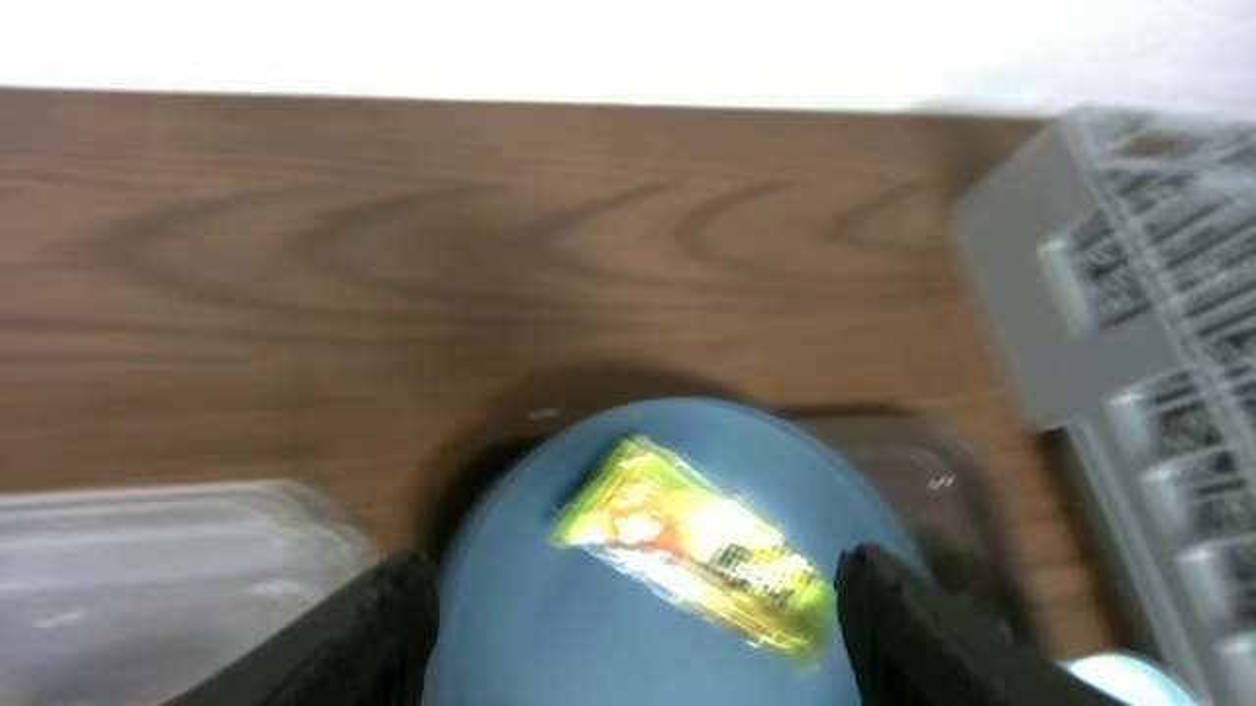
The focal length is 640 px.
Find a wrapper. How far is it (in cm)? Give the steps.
Position in the image: (652, 518)
Edge pixels: (679, 604), (732, 499)
Apparent size = √((732 − 679)² + (604 − 499)²) = 118 px
Actual size ≈ 5.4 cm
Distance from the camera = focal length × actual size ÷ apparent size = 640 × 5.4 ÷ 118 = 29.3 cm
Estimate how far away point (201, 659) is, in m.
0.237
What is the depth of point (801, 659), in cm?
29.0
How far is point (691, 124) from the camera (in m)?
0.425
